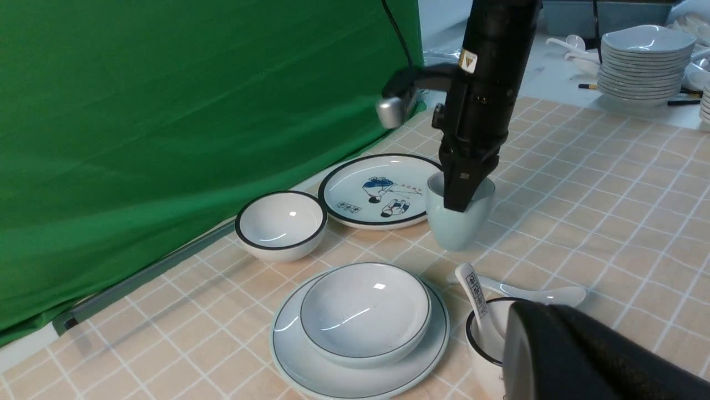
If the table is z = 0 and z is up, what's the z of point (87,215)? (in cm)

Its height is 9.3 centimetres.

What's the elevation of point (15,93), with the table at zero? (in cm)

Its height is 24.8 centimetres.

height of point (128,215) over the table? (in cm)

Its height is 7.1 centimetres.

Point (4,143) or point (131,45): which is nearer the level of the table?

Point (4,143) is lower.

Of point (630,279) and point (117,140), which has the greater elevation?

Point (117,140) is higher.

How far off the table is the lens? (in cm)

It's 40.2 centimetres up.

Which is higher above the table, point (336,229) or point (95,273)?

Point (95,273) is higher.

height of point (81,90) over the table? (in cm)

It's 23.0 centimetres up.

